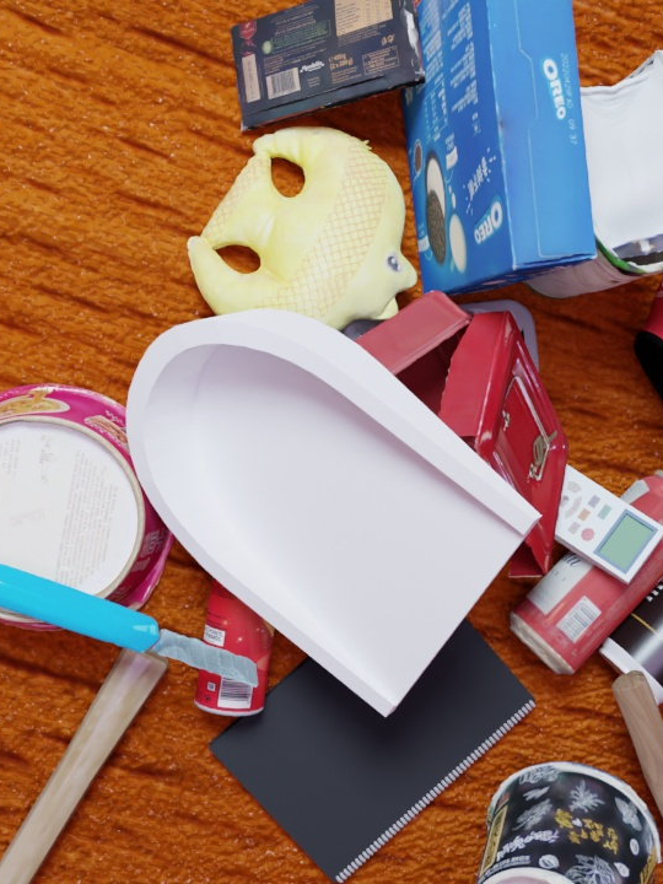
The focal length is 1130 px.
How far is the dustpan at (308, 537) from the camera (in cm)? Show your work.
Edges: (148, 347), (467, 614)
Real size across the line of sight ~ 26.3 cm
Apparent size = sqrt((467 - 148)**2 + (614 - 347)**2) = 416 px
Distance from the camera = focal length * real size / apparent size = 1130 * 26.3 / 416 = 71.4 cm
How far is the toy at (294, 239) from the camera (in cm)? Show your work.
Edges: (192, 272), (417, 272)
Real size across the line of sight ~ 16.2 cm
Apparent size = 417 - 192 = 225 px
Distance from the camera = focal length * real size / apparent size = 1130 * 16.2 / 225 = 81.4 cm
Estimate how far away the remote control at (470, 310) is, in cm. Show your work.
Edges: (341, 329), (539, 361)
Real size across the line of sight ~ 15.2 cm
Apparent size = sqrt((539 - 341)**2 + (361 - 329)**2) = 201 px
Distance from the camera = focal length * real size / apparent size = 1130 * 15.2 / 201 = 85.5 cm
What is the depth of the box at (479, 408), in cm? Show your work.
Edges: (366, 320), (541, 576)
Real size across the line of sight ~ 21.7 cm
Apparent size = sqrt((541 - 366)**2 + (576 - 320)**2) = 310 px
Distance from the camera = focal length * real size / apparent size = 1130 * 21.7 / 310 = 79.1 cm
